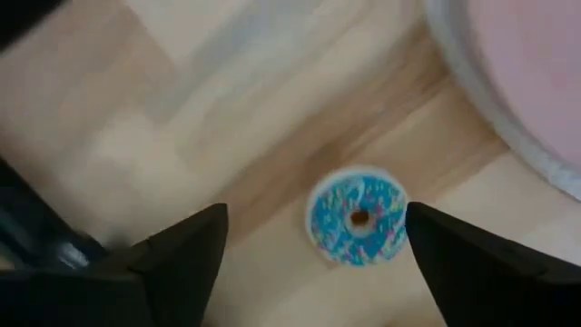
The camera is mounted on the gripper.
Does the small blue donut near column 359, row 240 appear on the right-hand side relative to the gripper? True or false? true
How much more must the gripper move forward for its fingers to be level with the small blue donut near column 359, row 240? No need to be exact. 2 centimetres
